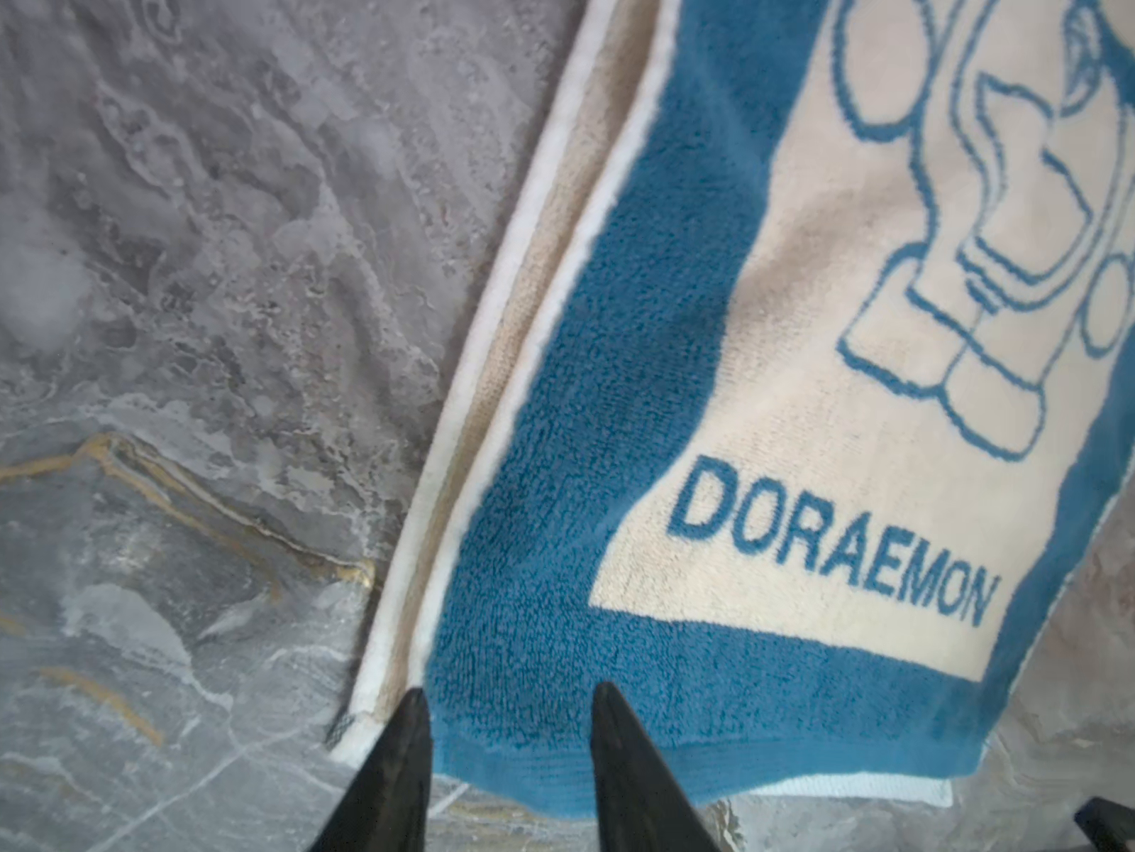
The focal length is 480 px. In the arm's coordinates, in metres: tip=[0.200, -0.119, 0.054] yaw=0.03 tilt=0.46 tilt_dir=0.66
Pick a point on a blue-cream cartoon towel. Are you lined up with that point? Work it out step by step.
Blue-cream cartoon towel: at (833, 341)
Where the gripper would land: (454, 615)
Error right in the picture ≈ 0.125 m
Error up in the picture ≈ 0.067 m
Picture right, in the arm's axes = (cos(yaw), sin(yaw)) = (cos(0.03), sin(0.03)) = (1.000, 0.030)
Picture up, in the arm's axes = (-sin(yaw), cos(yaw)) = (-0.030, 1.000)
Move = error right · picture right + error up · picture up = 0.125 · (1.000, 0.030) + 0.067 · (-0.030, 1.000) = (0.123, 0.071) m
Goal = tip + move = (0.200, -0.119) + (0.123, 0.071) = (0.323, -0.048) m
Distance to move = √(0.123² + 0.071²) = 0.142 m
Lined up (within 0.02 m)? 0.142 ≥ 0.02, so no
